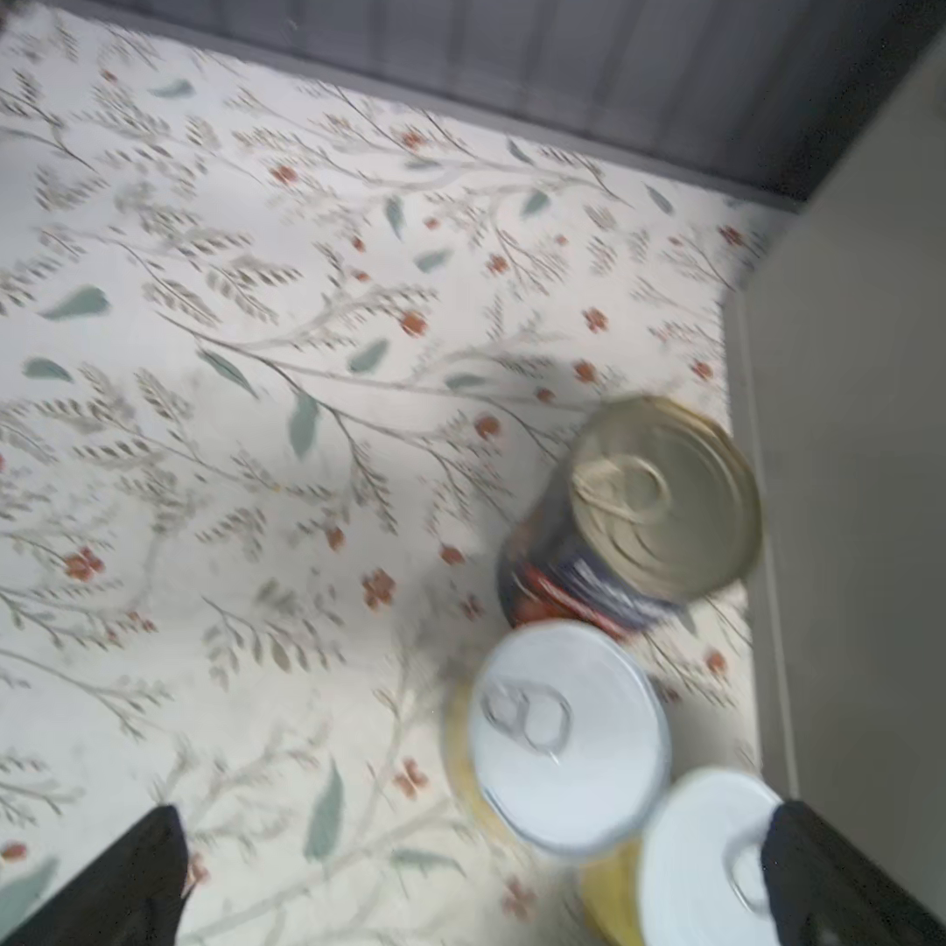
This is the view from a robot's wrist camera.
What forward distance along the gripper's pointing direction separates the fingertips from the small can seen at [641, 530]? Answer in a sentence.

To be level with the small can seen at [641, 530], the gripper must still advance 0.112 meters.

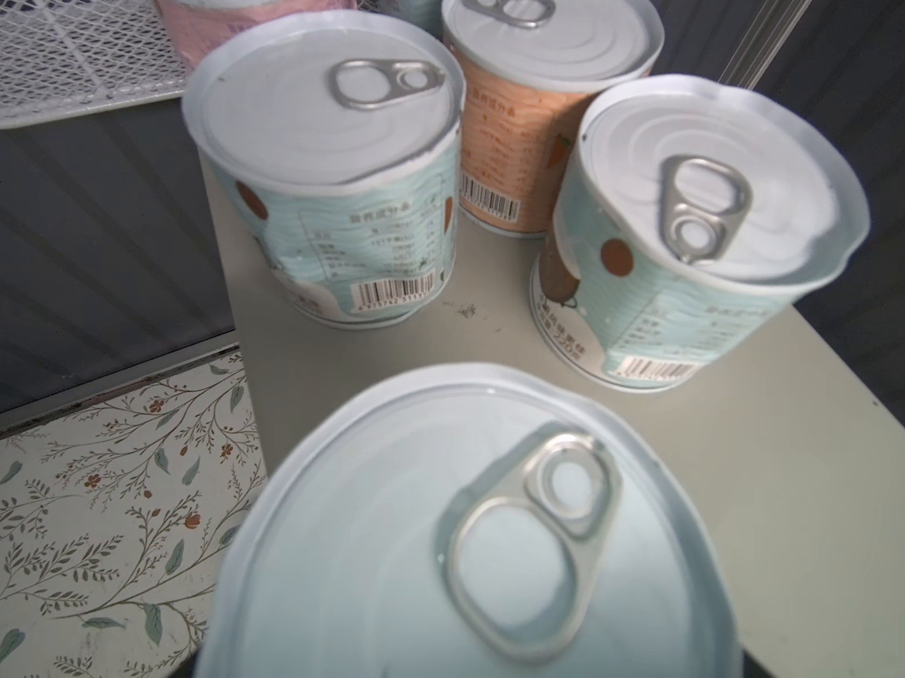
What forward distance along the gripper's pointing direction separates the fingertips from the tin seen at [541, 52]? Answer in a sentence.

To be level with the tin seen at [541, 52], the gripper must still advance 0.086 meters.

